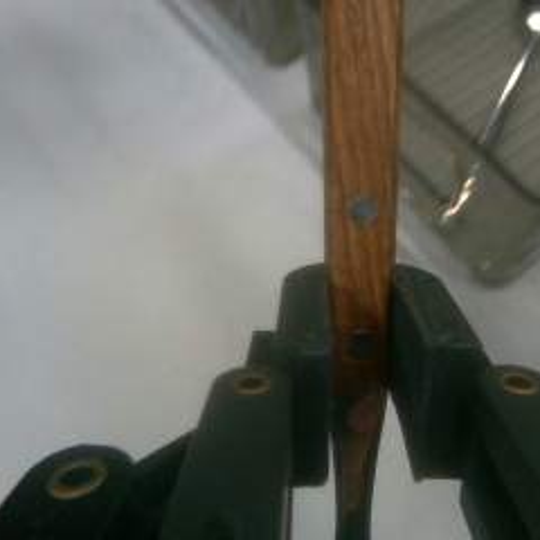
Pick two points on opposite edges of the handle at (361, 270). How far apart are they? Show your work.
Real size ≈ 1.1 cm
Endpoints: (329, 270), (392, 270)
Size in pixels = 392 − 329 = 63 px
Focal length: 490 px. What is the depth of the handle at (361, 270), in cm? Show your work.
Distance from the camera = focal length × real size ÷ size in pixels = 490 × 1.1 ÷ 63 = 8.6 cm
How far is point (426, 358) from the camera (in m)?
0.072
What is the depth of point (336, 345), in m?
0.089
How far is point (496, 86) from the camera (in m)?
0.271
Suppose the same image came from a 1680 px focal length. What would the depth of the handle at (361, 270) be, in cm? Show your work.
Distance from the camera = focal length × real size ÷ size in pixels = 1680 × 1.1 ÷ 63 = 29.3 cm
